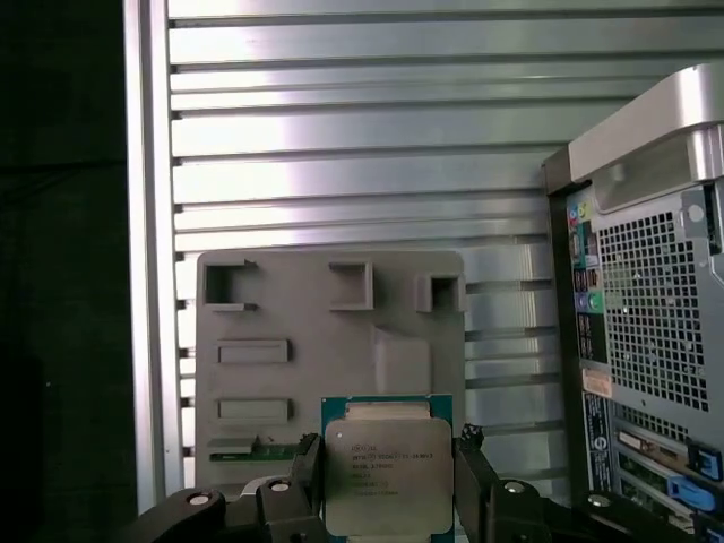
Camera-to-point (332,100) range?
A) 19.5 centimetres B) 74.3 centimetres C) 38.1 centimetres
C
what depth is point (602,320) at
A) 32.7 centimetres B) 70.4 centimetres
A
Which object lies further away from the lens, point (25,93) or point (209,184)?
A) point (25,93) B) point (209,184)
A
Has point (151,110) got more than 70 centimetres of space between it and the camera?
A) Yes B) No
B
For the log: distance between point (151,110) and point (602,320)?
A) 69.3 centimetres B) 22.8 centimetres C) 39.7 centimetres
C
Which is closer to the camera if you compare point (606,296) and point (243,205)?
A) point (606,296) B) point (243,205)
A
